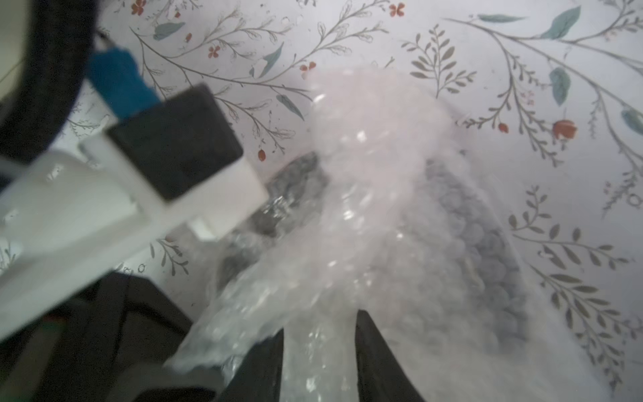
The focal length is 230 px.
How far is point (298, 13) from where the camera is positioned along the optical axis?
18.2cm

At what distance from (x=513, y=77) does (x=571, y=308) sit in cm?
12.5

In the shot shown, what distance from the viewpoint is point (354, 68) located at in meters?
0.162

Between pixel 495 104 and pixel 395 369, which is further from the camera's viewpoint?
pixel 495 104

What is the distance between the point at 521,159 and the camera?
130mm

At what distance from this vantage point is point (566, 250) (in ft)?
0.388

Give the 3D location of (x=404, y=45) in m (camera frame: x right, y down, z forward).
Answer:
(0.060, -0.100, 0.158)

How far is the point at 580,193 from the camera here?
0.122 metres

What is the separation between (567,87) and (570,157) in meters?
0.042

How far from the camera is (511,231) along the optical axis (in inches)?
4.90

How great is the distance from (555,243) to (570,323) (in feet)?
0.121

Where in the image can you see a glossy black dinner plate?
[487, 250]

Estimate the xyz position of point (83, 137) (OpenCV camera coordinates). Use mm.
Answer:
(-211, -49, 200)

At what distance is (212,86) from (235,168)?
149mm

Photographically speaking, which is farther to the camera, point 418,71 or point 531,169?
point 418,71

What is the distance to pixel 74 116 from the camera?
0.682ft

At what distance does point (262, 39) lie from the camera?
18.4cm

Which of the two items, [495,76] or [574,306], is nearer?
[574,306]
